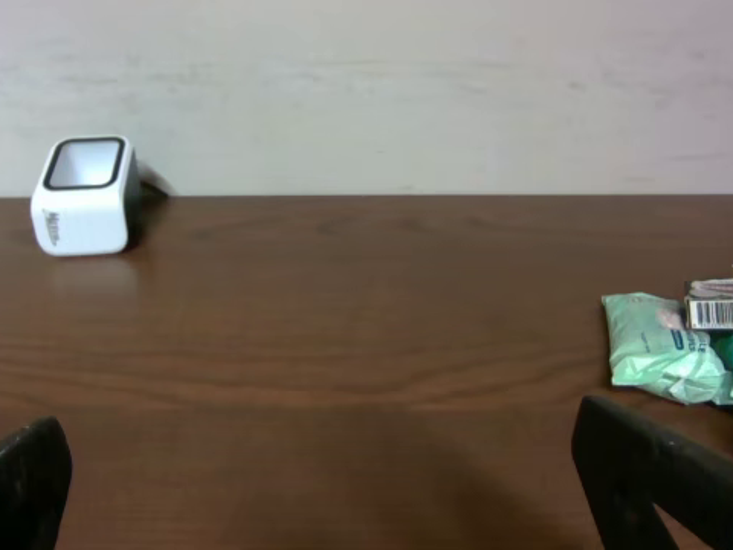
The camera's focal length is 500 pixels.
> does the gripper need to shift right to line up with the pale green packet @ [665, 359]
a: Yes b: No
a
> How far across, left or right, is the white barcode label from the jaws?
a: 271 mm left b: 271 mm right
b
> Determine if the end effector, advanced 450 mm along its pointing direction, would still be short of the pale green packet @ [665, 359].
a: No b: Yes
a
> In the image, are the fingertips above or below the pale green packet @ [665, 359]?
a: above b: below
b
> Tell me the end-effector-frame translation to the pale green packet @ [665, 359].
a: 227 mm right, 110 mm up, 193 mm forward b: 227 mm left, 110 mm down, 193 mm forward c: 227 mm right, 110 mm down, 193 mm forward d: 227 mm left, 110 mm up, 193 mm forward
c
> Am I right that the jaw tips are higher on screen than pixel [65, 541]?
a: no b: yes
b
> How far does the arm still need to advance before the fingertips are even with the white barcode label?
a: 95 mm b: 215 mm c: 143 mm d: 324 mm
b
